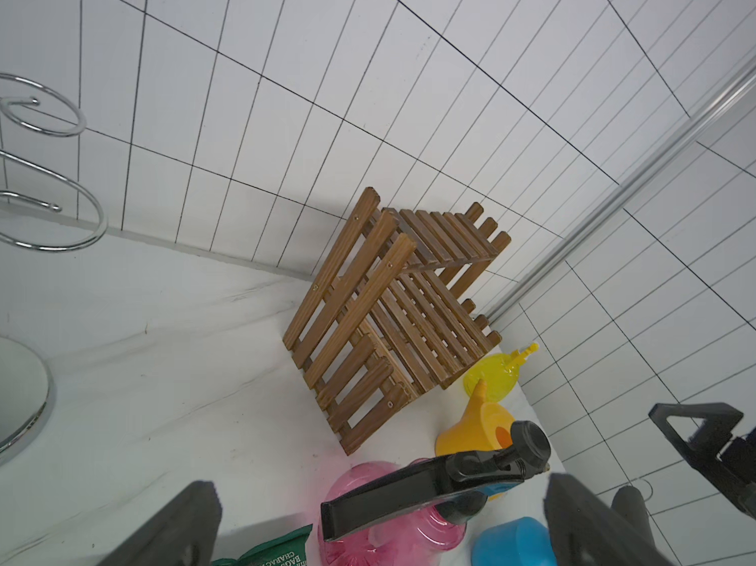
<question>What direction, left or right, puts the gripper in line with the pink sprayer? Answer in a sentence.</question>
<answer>I'm going with right.</answer>
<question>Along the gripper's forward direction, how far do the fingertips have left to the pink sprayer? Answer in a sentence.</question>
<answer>It's 11 cm.</answer>
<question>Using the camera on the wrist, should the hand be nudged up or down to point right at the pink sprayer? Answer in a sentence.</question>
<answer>Go down to aim at the pink sprayer.</answer>
